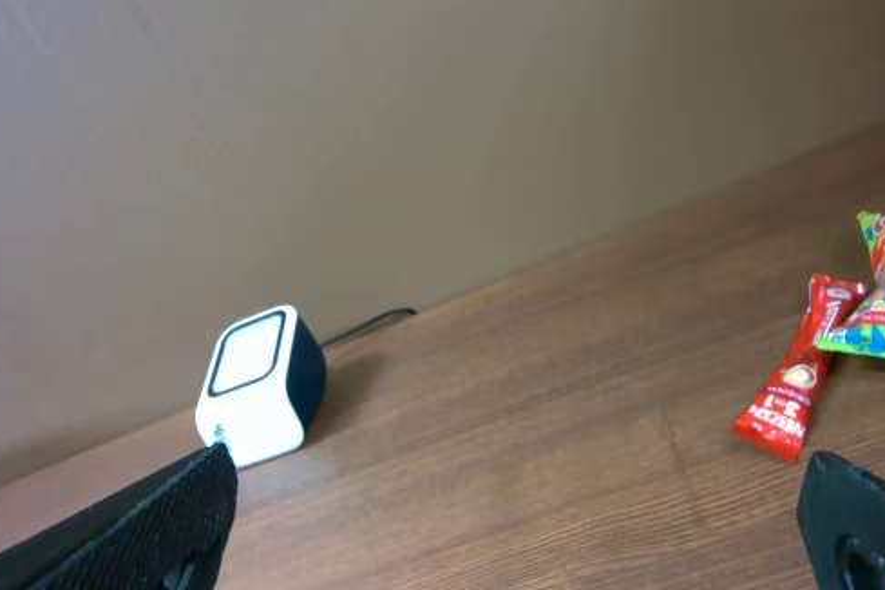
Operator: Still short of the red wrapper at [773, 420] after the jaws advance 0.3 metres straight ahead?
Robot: no
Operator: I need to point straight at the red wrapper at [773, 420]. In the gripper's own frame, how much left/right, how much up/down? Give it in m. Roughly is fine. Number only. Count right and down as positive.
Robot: (+0.14, +0.14)
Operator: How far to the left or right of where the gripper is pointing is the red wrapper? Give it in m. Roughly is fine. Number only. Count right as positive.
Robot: +0.14
